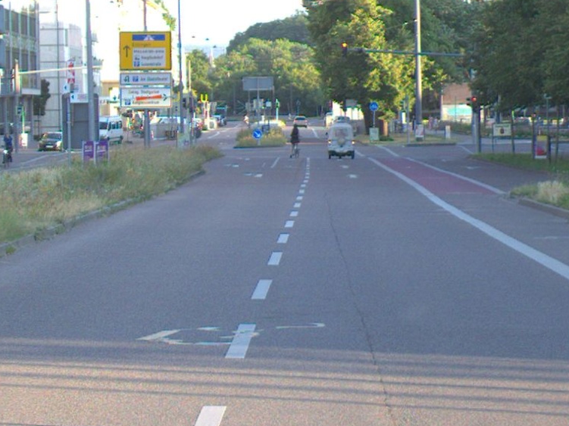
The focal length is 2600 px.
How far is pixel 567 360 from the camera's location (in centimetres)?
1797

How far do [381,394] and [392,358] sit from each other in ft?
8.48

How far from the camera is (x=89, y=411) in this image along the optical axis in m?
14.4

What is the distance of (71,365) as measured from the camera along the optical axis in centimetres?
1726

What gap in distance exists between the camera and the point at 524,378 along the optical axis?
16.7 m

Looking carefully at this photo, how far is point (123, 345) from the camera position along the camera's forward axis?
1889cm

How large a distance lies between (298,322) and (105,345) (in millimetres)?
2941

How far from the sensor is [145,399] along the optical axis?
1507cm

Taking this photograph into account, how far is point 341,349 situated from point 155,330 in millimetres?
2275

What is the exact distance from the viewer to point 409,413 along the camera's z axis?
1451 centimetres

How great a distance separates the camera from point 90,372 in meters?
16.7

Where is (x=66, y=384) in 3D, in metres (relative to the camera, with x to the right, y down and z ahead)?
(-1.34, 1.04, 15.96)

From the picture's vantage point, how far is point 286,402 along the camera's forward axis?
15.0m

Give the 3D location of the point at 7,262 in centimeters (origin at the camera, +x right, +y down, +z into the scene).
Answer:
(-305, 54, 2860)

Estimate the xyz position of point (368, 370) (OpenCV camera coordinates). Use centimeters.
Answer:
(55, 103, 1714)

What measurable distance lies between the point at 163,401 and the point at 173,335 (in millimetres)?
4943

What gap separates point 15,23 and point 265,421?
30.1 m
